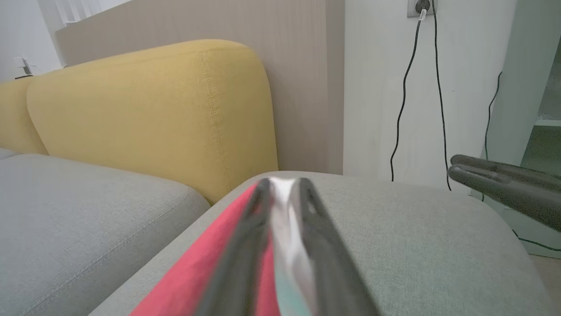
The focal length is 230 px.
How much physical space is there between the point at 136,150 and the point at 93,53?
844mm

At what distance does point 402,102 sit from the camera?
0.894 metres

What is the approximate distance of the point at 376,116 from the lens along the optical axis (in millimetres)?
956

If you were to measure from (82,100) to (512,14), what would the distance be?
141.7 centimetres

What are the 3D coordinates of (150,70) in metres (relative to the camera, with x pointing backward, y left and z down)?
(-0.632, 0.349, -0.235)

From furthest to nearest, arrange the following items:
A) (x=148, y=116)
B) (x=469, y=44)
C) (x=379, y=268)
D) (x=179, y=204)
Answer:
(x=469, y=44) → (x=148, y=116) → (x=179, y=204) → (x=379, y=268)

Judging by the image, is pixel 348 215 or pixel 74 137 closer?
pixel 348 215

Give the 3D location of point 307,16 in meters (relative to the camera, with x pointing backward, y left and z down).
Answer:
(-0.680, -0.079, -0.409)

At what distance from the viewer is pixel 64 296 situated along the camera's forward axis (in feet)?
1.119

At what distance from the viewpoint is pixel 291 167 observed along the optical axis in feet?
2.897

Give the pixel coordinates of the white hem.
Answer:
(285,209)

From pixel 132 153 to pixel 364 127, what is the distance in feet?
2.915

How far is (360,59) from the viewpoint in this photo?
0.901 meters

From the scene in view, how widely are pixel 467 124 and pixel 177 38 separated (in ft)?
3.699

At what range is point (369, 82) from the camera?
92.0 centimetres

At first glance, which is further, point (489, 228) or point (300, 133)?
point (300, 133)

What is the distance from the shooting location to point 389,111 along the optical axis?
3.037 ft

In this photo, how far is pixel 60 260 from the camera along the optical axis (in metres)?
0.378
